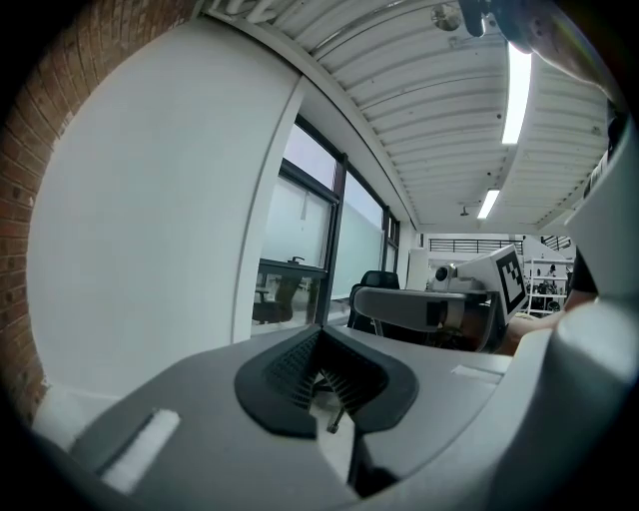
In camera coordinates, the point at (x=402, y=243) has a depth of 3.60 m.
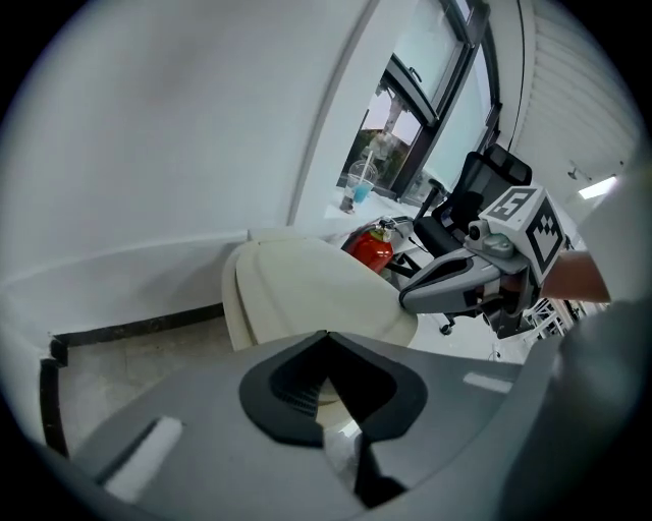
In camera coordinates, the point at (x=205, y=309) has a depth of 0.40 m.
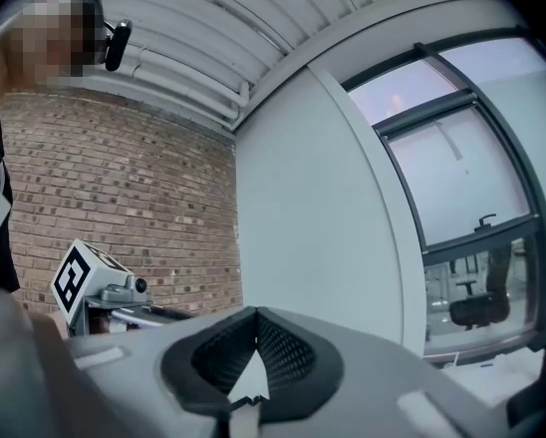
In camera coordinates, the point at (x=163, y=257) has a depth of 0.76 m.
